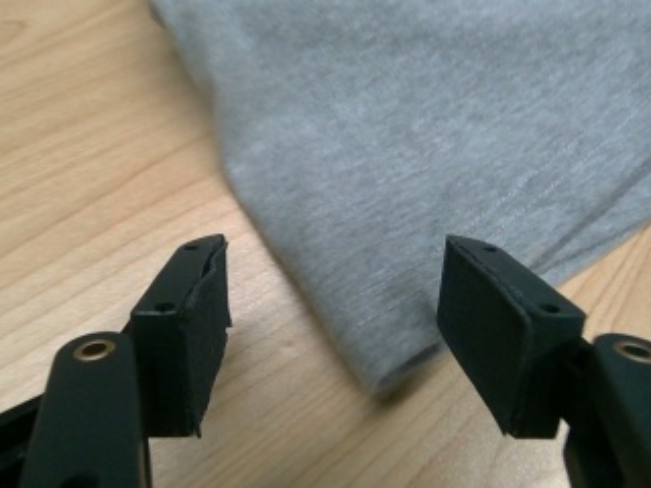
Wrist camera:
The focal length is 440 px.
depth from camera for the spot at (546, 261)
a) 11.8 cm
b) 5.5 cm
a)
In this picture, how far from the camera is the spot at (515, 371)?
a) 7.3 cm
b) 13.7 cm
a)
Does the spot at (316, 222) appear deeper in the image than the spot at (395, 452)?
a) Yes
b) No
a)
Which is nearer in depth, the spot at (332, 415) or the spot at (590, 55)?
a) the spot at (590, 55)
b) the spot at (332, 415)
b)
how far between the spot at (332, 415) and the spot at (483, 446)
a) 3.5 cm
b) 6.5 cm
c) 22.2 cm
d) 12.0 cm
a)
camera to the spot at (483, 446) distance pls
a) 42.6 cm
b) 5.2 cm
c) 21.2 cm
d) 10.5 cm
d)
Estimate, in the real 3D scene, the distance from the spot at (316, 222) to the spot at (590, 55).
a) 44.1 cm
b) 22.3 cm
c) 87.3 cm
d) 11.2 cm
d)
